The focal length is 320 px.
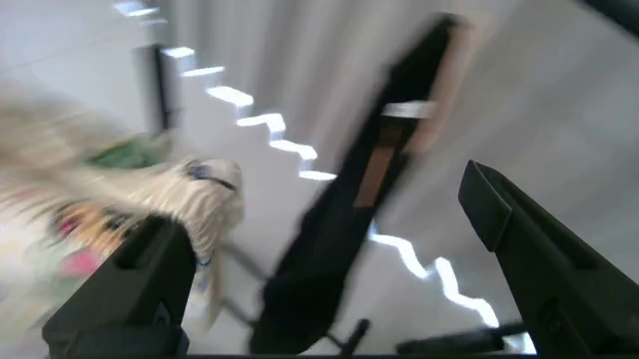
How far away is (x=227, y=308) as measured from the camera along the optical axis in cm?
107.2

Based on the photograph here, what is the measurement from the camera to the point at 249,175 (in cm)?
132.0

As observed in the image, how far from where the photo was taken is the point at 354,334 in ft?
3.756

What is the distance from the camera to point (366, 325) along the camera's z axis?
1.174m

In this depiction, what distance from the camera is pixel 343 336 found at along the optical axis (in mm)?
1136

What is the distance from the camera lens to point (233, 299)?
108.8 cm
